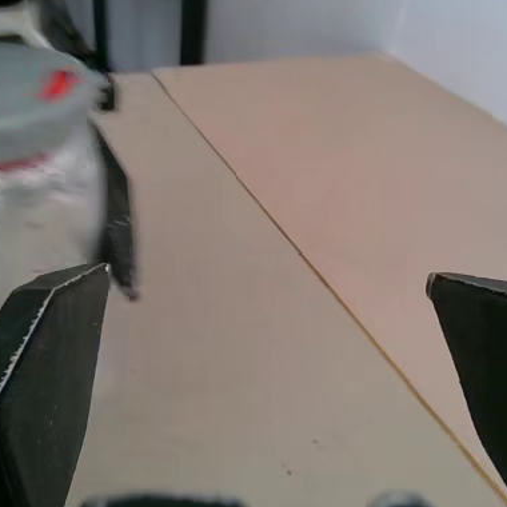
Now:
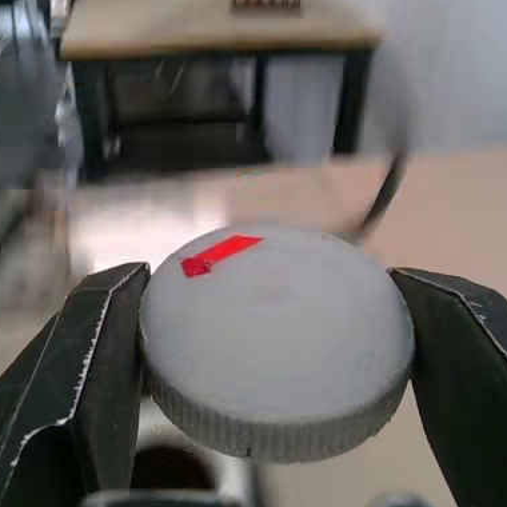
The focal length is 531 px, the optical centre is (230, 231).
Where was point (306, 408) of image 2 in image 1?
out of view
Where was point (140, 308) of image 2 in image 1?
on the gripper
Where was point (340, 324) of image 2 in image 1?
out of view
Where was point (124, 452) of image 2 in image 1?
on the gripper
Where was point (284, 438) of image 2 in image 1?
moved
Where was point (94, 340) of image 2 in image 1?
on the gripper
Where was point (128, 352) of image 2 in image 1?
on the gripper
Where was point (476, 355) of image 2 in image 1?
on the gripper
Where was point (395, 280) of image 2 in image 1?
on the gripper
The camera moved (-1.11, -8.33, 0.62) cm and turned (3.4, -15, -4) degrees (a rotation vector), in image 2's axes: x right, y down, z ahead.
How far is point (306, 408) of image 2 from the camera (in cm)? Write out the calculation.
In image 1: out of view, so can't triangulate
Estimated depth ≈ 7.7 cm
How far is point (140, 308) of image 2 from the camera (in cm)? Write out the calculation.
In image 1: it moves with the camera, so can't triangulate
Estimated depth ≈ 9.4 cm
